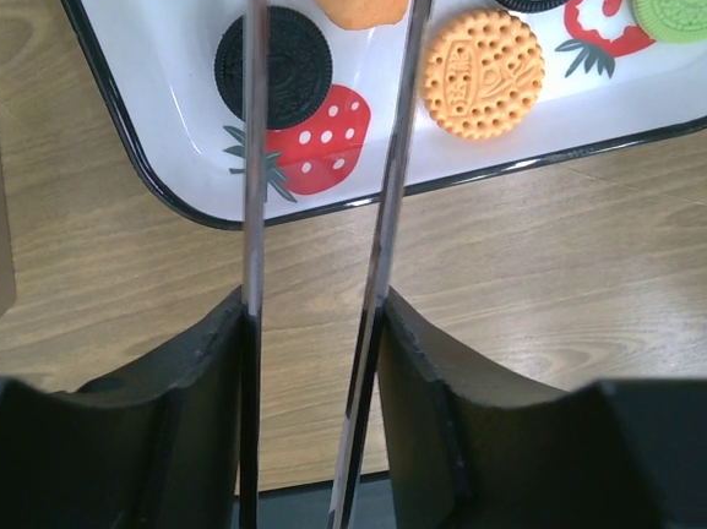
Q1. If the camera pans steadily, which direction, left or right, makes the tray at pixel (152, 5) drop out of view soonest?
A1. right

Q2. In a 1x2 grid whose cells are indexed by increasing x, which cell contains the orange cookie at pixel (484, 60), column 1 or column 0?
A2. column 1

